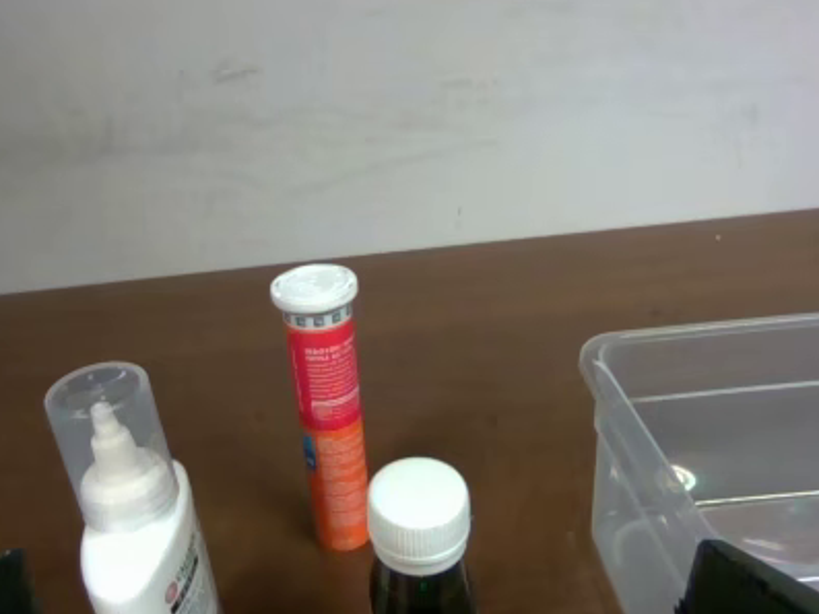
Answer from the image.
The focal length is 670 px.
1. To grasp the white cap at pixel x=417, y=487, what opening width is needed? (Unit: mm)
29 mm.
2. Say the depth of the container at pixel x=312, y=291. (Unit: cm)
26.0 cm.
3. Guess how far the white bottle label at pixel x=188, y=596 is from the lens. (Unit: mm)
216 mm.
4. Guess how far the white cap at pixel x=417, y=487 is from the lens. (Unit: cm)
19.4 cm.
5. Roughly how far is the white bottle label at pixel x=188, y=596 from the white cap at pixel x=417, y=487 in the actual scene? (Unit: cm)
8.6 cm.
